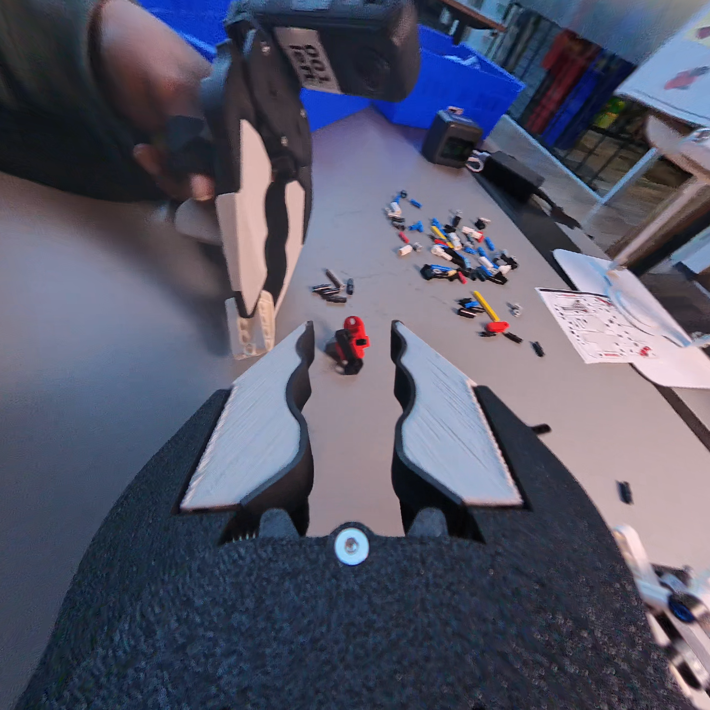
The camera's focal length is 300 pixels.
- nearer of point <288, 269> and point <34, 453>: point <34, 453>
- nearer of point <456, 191> and point <41, 468>: point <41, 468>
- nearer of point <620, 295> and point <57, 51>: point <57, 51>
- measured distance point <456, 191> to point <620, 295> (cm): 27
- point <271, 428> depth from viewpoint (cm): 8
- point <57, 51> to point <41, 468> straight line (cm): 24
